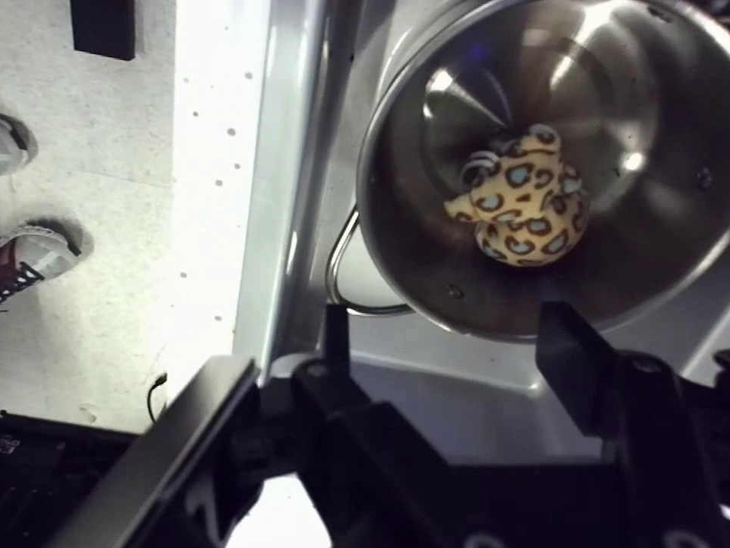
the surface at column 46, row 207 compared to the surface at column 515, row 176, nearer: surface at column 515, row 176
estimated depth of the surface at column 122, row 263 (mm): 1183
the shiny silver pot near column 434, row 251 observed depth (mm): 236
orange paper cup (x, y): not in the image
